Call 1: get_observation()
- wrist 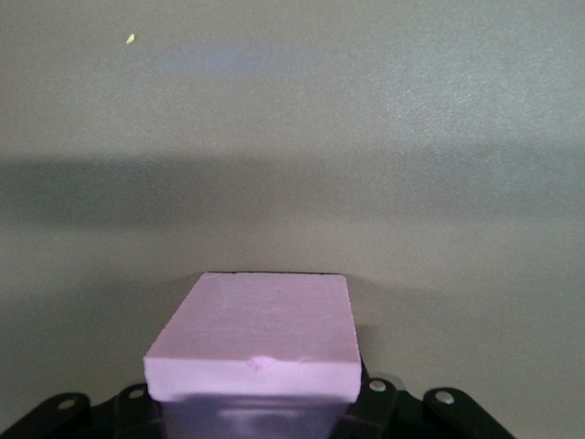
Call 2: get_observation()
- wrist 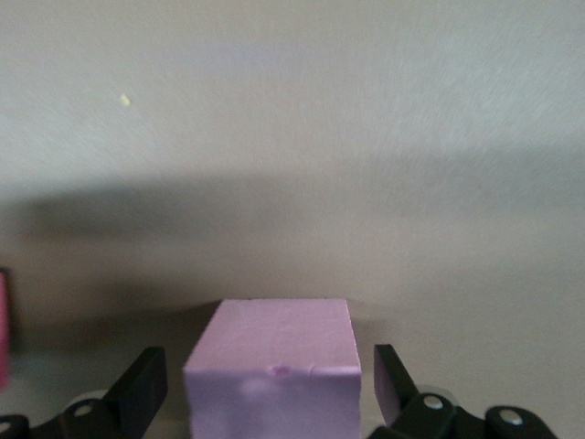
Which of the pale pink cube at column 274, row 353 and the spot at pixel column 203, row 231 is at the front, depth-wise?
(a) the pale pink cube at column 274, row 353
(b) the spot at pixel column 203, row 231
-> a
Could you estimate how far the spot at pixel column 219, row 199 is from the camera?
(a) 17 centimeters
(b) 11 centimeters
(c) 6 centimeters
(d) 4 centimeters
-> a
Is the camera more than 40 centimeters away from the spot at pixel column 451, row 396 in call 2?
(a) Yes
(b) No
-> b
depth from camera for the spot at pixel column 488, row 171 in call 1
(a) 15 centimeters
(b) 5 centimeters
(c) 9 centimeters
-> a
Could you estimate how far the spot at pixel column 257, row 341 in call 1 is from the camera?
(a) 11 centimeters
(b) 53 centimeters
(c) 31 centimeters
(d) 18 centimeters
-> a
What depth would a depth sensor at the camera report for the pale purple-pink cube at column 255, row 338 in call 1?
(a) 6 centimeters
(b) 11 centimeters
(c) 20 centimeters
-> b
